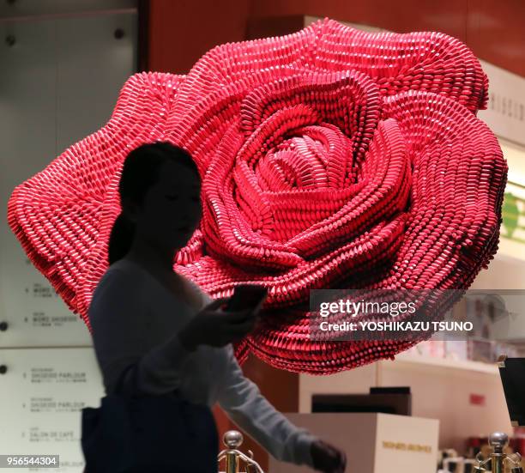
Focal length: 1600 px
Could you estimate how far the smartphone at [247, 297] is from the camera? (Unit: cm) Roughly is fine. 359
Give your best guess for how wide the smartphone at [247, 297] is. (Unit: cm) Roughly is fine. 6
